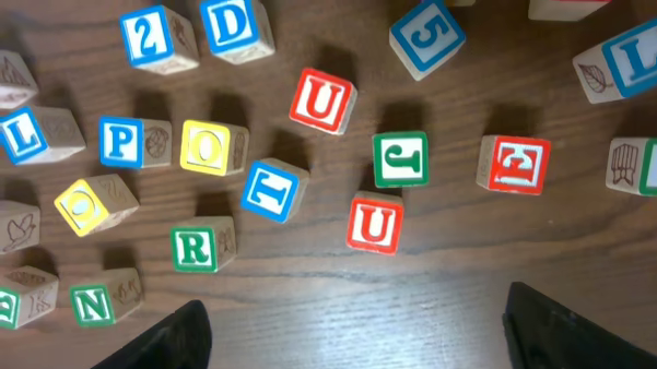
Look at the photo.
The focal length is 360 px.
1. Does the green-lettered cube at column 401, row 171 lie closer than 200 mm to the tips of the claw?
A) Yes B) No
A)
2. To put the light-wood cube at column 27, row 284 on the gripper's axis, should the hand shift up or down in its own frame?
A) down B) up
A)
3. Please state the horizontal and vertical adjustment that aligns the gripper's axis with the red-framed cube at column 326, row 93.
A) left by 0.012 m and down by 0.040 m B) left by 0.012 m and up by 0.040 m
B)
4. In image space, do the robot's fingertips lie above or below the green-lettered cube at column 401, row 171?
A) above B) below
B)
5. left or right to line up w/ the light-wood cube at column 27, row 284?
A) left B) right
A)
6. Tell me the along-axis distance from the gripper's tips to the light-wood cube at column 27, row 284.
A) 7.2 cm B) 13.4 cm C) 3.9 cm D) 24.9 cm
B)
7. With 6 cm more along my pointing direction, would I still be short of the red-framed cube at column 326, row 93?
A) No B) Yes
B)
